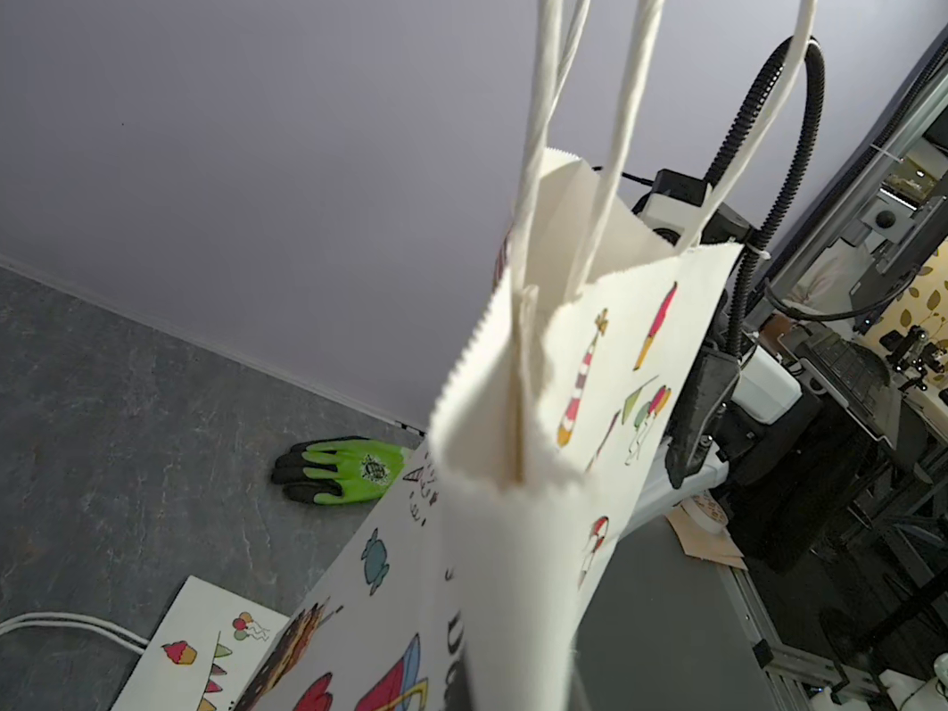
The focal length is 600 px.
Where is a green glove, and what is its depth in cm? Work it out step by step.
Pixel: (327, 472)
Edges: (335, 438), (341, 503)
Span in the image = sqrt((341 - 335)**2 + (503 - 438)**2) = 65 px
Physical span ~ 7.6 cm
Distance = focal length * physical span / span in the image = 600 * 7.6 / 65 = 70.2 cm
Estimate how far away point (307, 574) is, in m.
0.613
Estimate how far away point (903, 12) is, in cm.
71.3
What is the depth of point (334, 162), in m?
0.716
